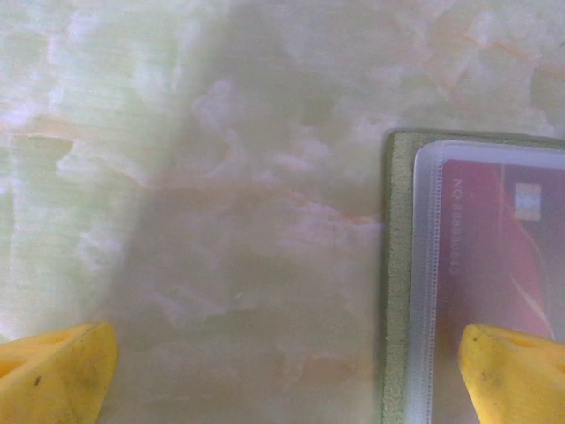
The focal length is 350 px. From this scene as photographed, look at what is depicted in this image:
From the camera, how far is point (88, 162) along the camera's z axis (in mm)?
98

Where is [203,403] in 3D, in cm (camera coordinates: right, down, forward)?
(-2.2, 5.4, 9.8)

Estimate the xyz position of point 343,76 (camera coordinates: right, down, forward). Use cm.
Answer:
(1.9, -4.2, 10.8)

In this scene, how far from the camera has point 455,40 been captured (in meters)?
0.11

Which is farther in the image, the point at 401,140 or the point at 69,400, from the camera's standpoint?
the point at 401,140

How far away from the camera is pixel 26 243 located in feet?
0.31

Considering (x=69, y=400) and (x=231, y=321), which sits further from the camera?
(x=231, y=321)

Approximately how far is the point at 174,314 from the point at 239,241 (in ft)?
0.09

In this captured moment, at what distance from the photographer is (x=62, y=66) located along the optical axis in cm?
9.8

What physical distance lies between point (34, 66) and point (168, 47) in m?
0.04

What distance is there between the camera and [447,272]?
10.1 cm

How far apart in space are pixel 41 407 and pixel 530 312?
12.7 centimetres

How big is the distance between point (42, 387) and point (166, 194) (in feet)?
0.17

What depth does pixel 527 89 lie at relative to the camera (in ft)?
0.38

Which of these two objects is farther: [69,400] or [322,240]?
[322,240]

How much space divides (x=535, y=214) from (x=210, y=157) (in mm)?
98

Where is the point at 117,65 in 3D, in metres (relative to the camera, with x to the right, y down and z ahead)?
(-0.048, -0.042, 0.100)

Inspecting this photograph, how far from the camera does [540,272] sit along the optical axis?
10.3cm

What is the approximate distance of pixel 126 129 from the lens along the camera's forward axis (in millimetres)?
99

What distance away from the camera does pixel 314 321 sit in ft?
0.34

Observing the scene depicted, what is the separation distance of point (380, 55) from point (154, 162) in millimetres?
78
